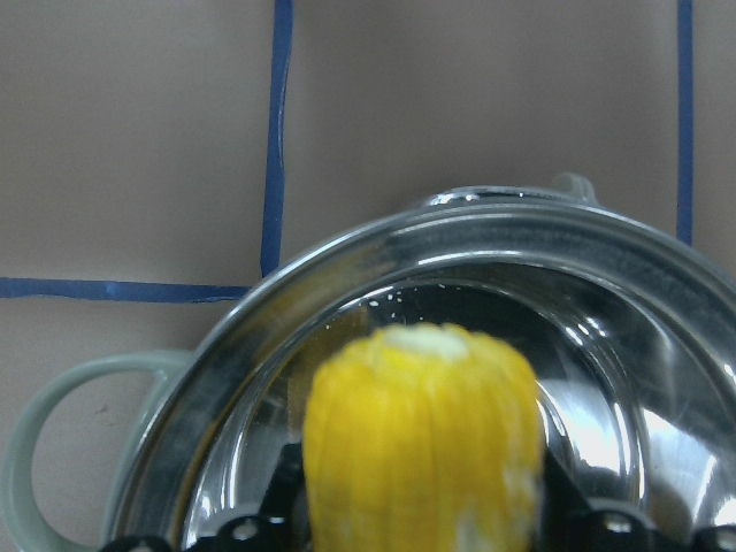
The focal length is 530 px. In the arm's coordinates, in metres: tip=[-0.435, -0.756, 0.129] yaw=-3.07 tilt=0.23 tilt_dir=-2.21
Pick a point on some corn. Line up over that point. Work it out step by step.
Corn: pixel (422, 430)
Going straight down, the gripper lands at: (412, 469)
Error right in the image: about -0.003 m
Error up in the image: about 0.017 m
Image right, in the arm's axes = (cos(yaw), sin(yaw)) = (cos(-3.07), sin(-3.07)) = (-0.997, -0.072)
Image up, in the arm's axes = (-sin(yaw), cos(yaw)) = (0.072, -0.997)
Move = error right * image right + error up * image up = -0.003 * (-0.997, -0.072) + 0.017 * (0.072, -0.997) = (0.004, -0.017) m
New position = tip + move = (-0.435, -0.756) + (0.004, -0.017) = (-0.431, -0.773) m
Distance to move = sqrt(0.004^2 + (-0.017)^2) = 0.017 m
Lined up before moving (within 0.02 m)? 0.017 < 0.02, so yes
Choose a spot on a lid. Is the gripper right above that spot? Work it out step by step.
Lid: pixel (619, 315)
Going straight down, the gripper lands at: (412, 469)
Error right in the image: about 0.087 m
Error up in the image: about 0.044 m
Image right, in the arm's axes = (cos(yaw), sin(yaw)) = (cos(-3.07), sin(-3.07)) = (-0.997, -0.072)
Image up, in the arm's axes = (-sin(yaw), cos(yaw)) = (0.072, -0.997)
Move = error right * image right + error up * image up = 0.087 * (-0.997, -0.072) + 0.044 * (0.072, -0.997) = (-0.084, -0.050) m
New position = tip + move = (-0.435, -0.756) + (-0.084, -0.050) = (-0.519, -0.806) m
Distance to move = sqrt((-0.084)^2 + (-0.050)^2) = 0.098 m
Lined up (within 0.02 m)? 0.098 >= 0.02, so no
